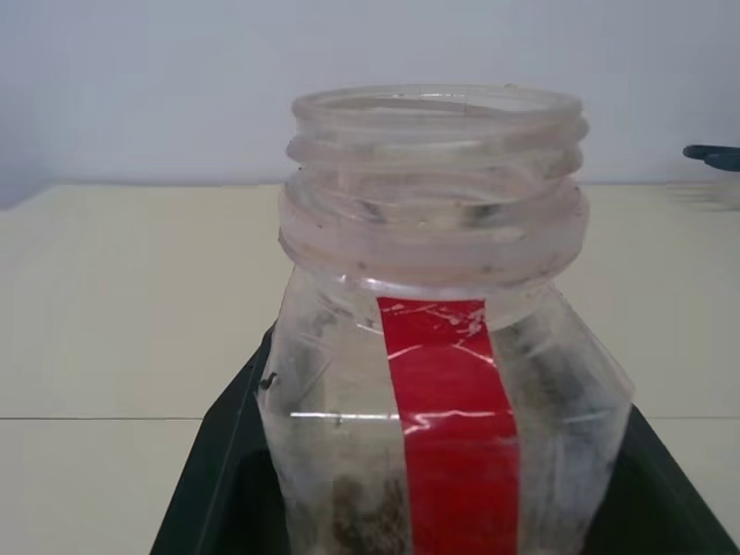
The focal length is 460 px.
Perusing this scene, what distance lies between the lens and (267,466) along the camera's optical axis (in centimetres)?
6.1

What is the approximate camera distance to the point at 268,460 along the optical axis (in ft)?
0.202

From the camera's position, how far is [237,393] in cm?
7.1

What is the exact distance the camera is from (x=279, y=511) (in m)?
0.063

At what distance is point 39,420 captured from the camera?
0.757 feet

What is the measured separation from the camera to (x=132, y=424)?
228 millimetres

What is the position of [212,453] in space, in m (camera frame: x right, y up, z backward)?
(-0.022, -0.024, -0.062)

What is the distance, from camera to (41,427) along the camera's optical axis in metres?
0.227

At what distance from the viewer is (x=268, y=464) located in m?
0.062

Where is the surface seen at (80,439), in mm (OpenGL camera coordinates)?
(-140, -77, -219)

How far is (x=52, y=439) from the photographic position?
0.719ft

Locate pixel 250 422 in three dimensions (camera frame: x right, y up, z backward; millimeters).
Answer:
(-17, -20, -64)
